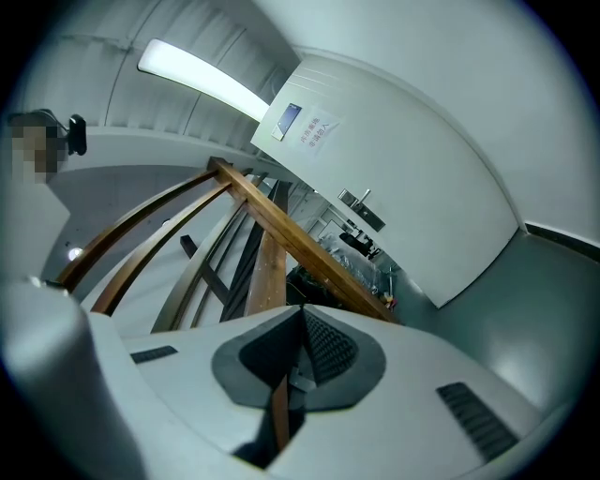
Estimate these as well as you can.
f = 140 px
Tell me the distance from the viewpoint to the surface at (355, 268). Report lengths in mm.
1480 mm
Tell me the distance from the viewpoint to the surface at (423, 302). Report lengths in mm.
981 mm
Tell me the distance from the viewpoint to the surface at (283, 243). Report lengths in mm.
1049 mm
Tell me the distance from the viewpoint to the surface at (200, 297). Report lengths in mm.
1592 mm
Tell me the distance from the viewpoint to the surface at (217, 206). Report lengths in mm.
2905 mm
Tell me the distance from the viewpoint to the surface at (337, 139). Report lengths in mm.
784 mm
